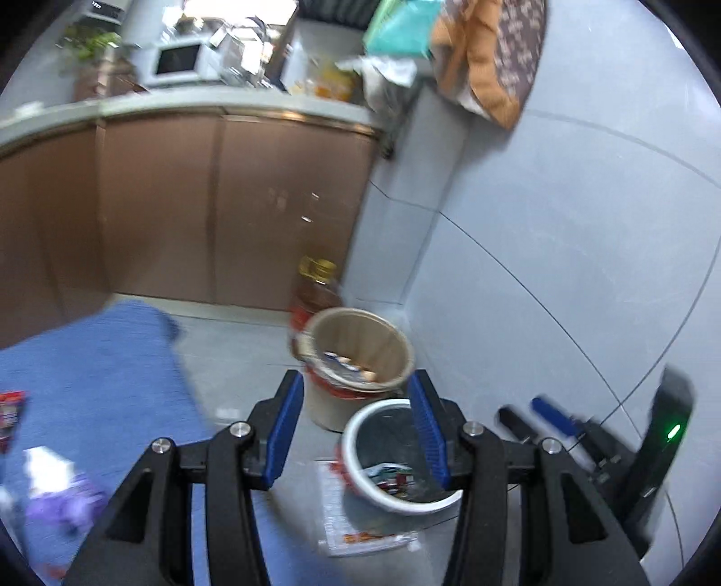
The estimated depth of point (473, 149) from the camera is fifty-three centimetres.
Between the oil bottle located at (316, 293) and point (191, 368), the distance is forty-nine centimetres.
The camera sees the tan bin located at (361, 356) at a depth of eighty-five centimetres.
